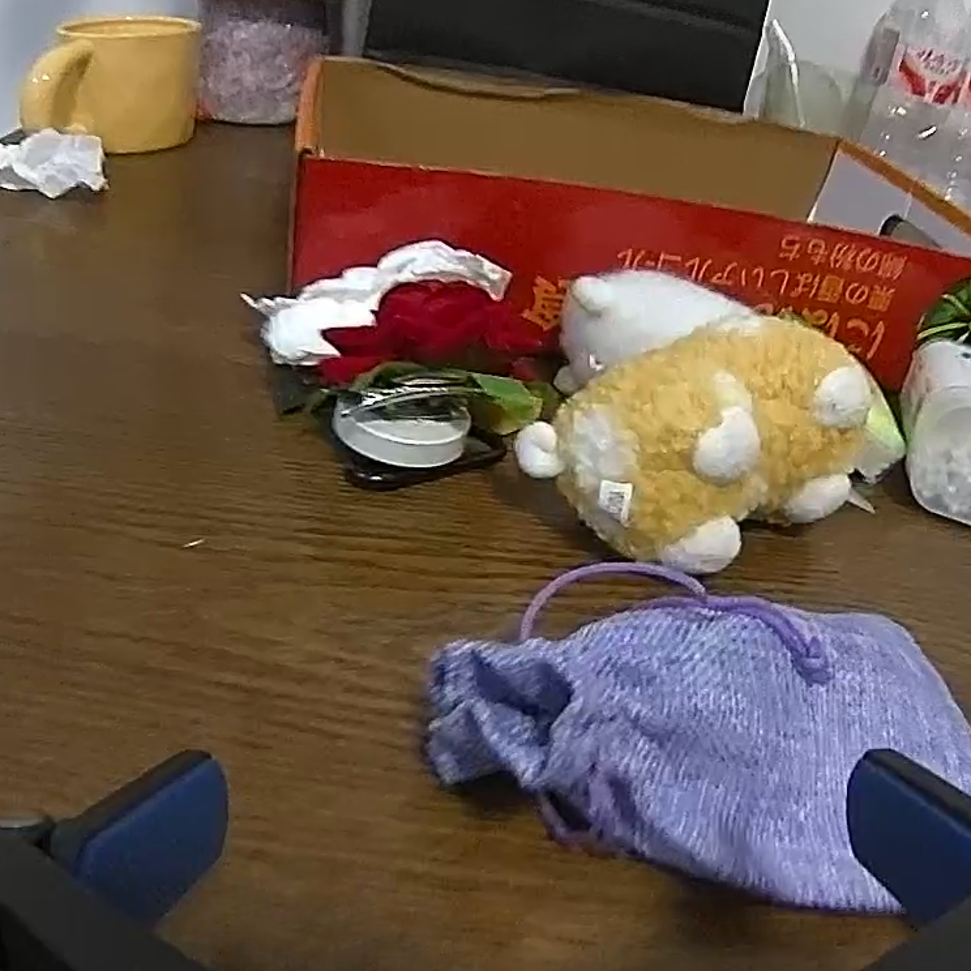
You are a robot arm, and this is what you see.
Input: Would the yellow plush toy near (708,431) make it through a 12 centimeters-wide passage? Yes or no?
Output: yes
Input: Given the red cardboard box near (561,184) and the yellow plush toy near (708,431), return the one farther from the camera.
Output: red cardboard box
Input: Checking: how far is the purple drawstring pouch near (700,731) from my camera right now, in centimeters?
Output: 19.4
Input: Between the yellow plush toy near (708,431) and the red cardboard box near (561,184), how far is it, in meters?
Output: 0.133
